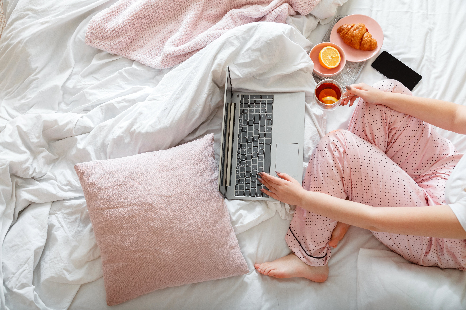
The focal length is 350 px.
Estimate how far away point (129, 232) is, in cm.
97.2
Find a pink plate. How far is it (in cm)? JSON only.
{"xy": [354, 51], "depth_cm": 127.5}
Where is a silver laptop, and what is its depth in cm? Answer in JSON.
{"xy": [259, 140], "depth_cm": 111.9}
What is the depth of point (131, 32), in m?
1.233
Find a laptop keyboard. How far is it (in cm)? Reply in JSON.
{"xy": [253, 143], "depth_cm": 111.8}
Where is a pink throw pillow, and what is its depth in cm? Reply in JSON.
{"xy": [160, 219], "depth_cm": 98.0}
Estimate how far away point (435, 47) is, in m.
1.261
